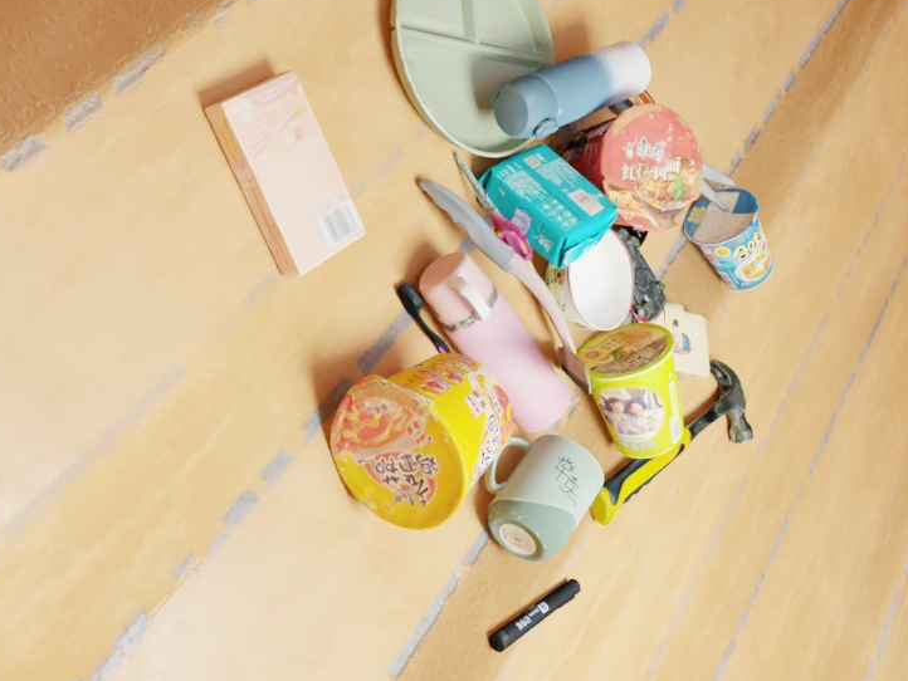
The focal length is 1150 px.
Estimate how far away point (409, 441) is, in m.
0.962
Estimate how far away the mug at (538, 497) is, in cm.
115.5
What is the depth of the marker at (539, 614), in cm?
118.2
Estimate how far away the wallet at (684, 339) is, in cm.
139.1
